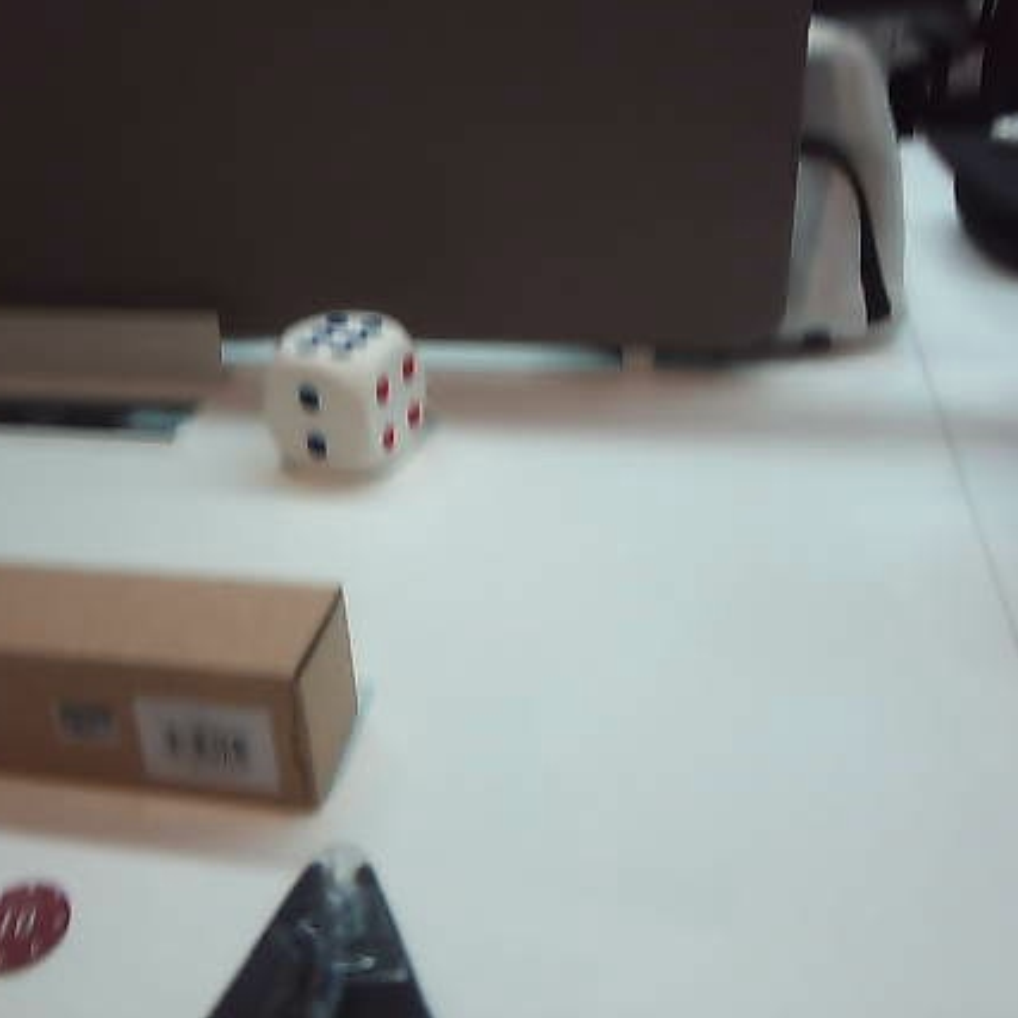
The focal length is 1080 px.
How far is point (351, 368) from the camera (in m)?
0.659
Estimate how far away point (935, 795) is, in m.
0.429
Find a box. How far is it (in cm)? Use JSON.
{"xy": [101, 675], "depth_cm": 44.1}
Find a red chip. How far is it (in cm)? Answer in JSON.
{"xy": [10, 935], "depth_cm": 40.1}
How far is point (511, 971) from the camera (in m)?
0.374
